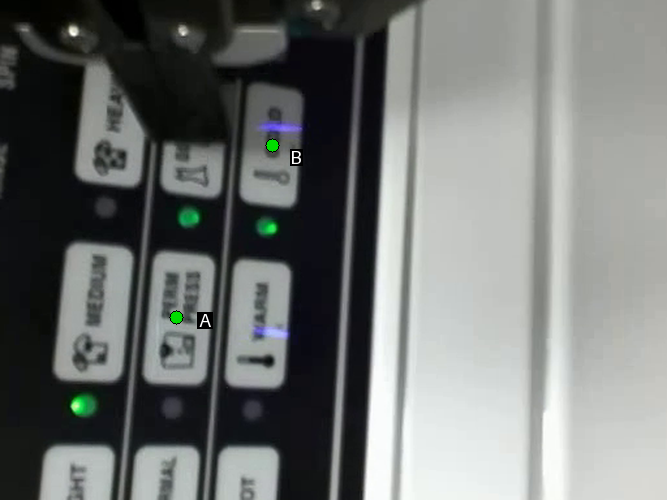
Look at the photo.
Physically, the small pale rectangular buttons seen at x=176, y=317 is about 2.6 cm in length.
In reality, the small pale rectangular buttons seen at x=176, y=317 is 1.2 cm wide.
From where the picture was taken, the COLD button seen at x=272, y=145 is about 20.0 cm away.
